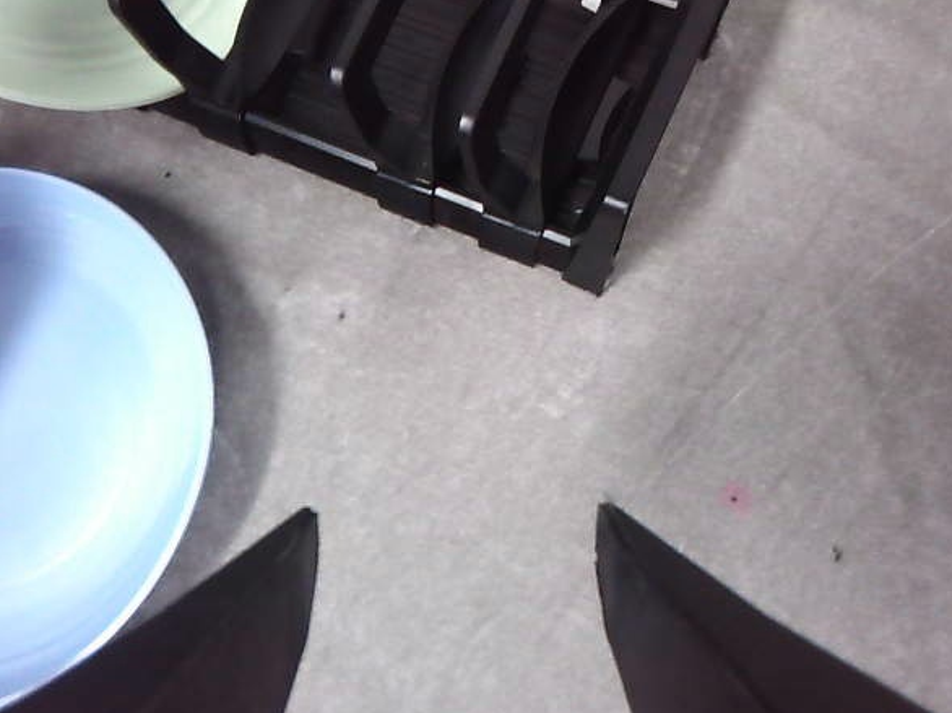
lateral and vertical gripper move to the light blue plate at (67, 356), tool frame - 15.2 centimeters to the left, then 3.3 centimeters down
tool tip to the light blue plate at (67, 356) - 22.8 centimeters
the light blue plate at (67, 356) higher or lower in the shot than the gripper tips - higher
